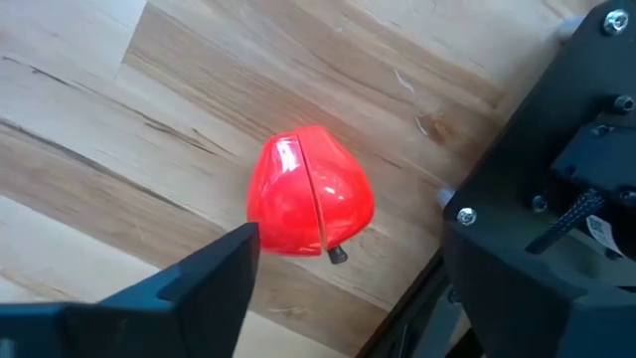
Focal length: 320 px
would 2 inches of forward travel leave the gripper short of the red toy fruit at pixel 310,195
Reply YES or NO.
NO
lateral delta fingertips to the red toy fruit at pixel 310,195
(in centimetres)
Roughly 1.5 centimetres to the left for the red toy fruit at pixel 310,195.
